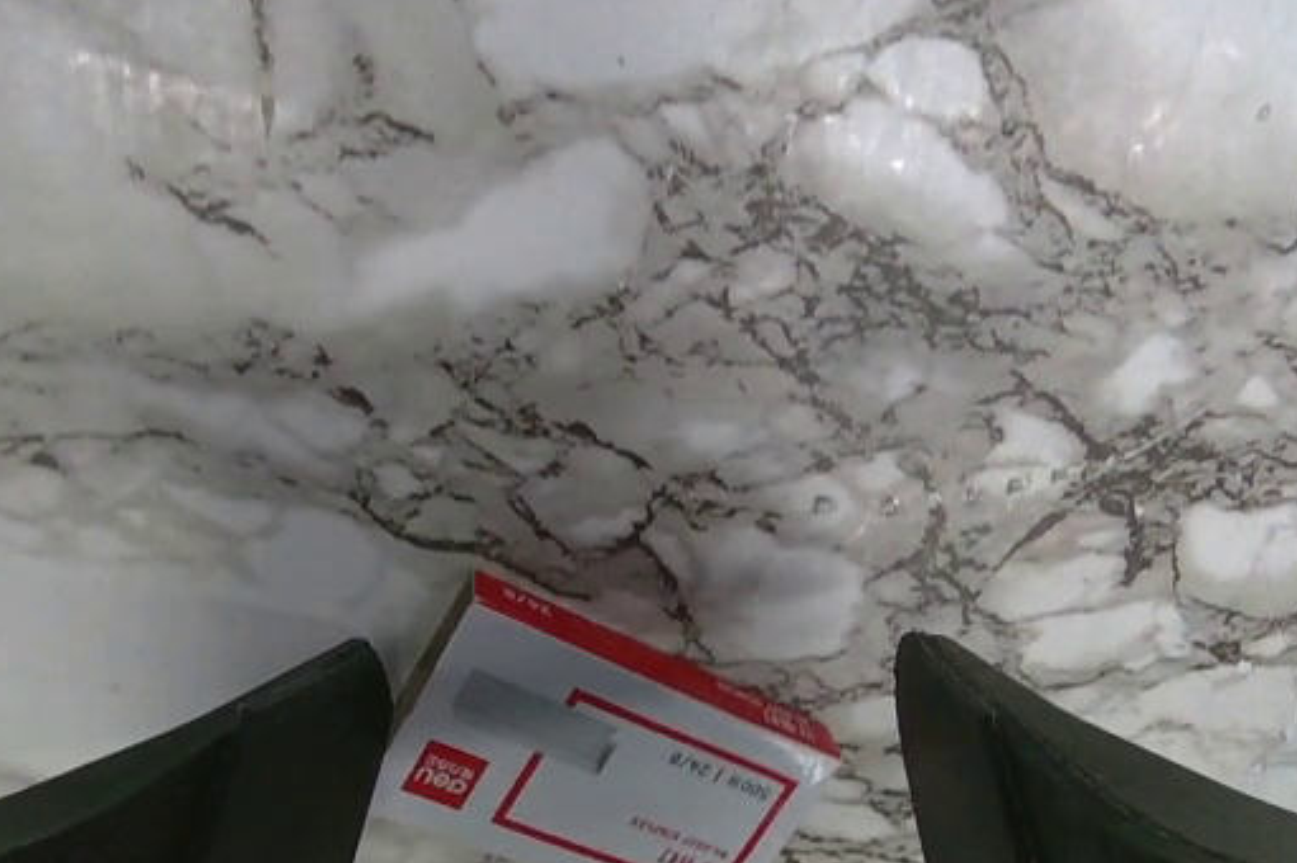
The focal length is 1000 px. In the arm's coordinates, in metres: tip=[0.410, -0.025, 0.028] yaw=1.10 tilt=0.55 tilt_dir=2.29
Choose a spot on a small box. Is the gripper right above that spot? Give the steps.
Small box: pixel (567, 747)
Where the gripper would land: (629, 635)
Error right in the image: about -0.010 m
Error up in the image: about -0.018 m
Image right, in the arm's axes = (cos(yaw), sin(yaw)) = (cos(1.10), sin(1.10)) = (0.454, 0.891)
Image up, in the arm's axes = (-sin(yaw), cos(yaw)) = (-0.891, 0.454)
Move = error right * image right + error up * image up = -0.010 * (0.454, 0.891) + (-0.018) * (-0.891, 0.454) = (0.011, -0.017) m
Target = tip + move = (0.410, -0.025) + (0.011, -0.017) = (0.421, -0.042) m
Length of the move = sqrt(0.011^2 + (-0.017)^2) = 0.02025 m
Lined up (within 0.02 m)? 0.02025 >= 0.02, so no
